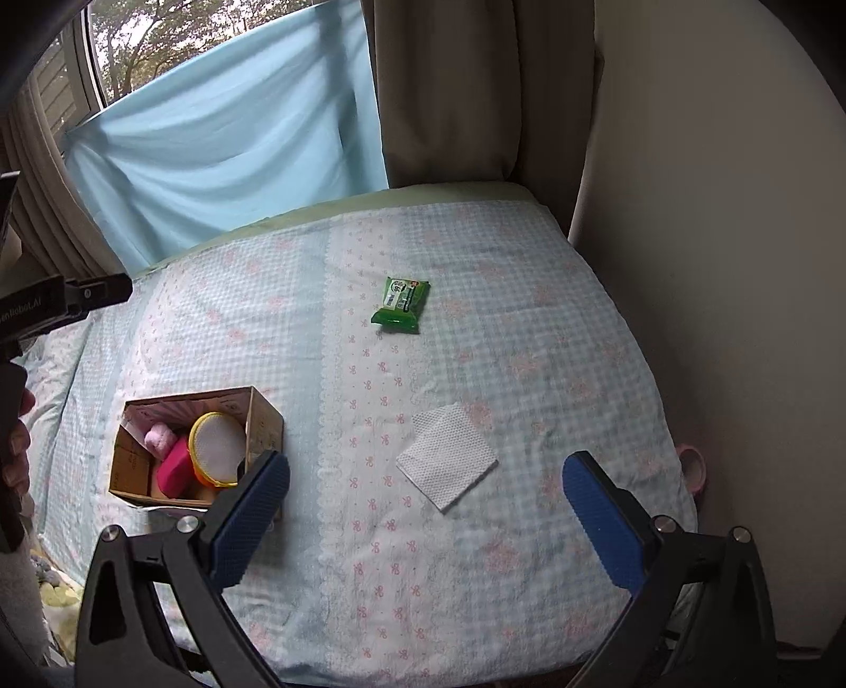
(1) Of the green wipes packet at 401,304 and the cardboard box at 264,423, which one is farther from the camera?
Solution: The green wipes packet is the more distant one.
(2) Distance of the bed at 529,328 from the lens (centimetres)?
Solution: The bed at 529,328 sits about 52 centimetres away.
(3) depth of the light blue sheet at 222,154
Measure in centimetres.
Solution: The light blue sheet at 222,154 sits about 76 centimetres away.
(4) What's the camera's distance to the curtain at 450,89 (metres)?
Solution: That's 0.58 metres.
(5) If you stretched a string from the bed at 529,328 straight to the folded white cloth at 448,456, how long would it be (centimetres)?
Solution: I get 25 centimetres.
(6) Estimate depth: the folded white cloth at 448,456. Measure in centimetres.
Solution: I'd estimate 42 centimetres.
